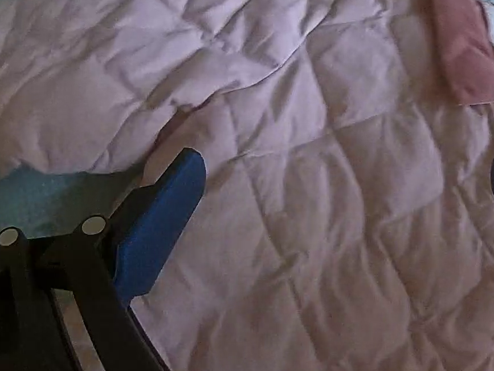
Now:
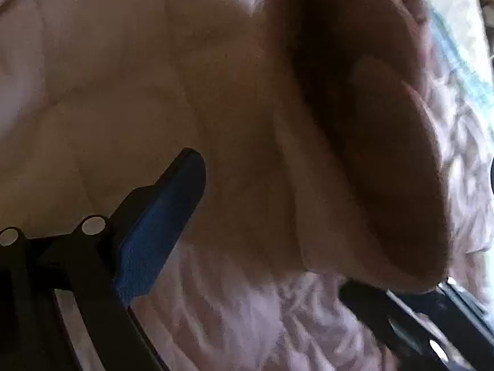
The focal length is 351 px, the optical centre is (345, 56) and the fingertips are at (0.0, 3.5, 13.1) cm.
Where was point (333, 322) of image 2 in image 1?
[463, 344]
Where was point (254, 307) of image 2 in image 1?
[380, 310]
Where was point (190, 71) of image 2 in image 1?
[348, 142]
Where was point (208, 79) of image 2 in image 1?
[362, 146]
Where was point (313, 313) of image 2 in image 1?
[444, 332]
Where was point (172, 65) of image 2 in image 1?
[333, 139]
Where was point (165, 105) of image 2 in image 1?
[329, 168]
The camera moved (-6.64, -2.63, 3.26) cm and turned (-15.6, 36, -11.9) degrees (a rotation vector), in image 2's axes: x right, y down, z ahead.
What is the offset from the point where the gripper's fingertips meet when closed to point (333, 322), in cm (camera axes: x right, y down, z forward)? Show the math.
In image 1: (463, 344)
Lens distortion: too large to triangulate
Depth by eye ≈ 16.1 cm
Right of the camera ≈ -0.7 cm
Down from the camera ≈ 15.4 cm
From the fingertips = (right, down, depth) − fingertips = (-0.7, 15.4, 16.1) − (0.0, 3.5, 13.1) = (-0.7, 11.9, 3.0) cm
If I closed now, would that point be between the fingertips? no
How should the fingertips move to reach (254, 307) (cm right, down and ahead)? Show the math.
In image 1: (380, 310)
Lens distortion: too large to triangulate
Depth by eye ≈ 12.6 cm
Right of the camera ≈ -4.1 cm
Down from the camera ≈ 11.4 cm
From the fingertips = (right, down, depth) − fingertips = (-4.1, 11.4, 12.6) − (0.0, 3.5, 13.1) = (-4.1, 7.9, -0.5) cm
If I closed now, would that point be between the fingertips? no
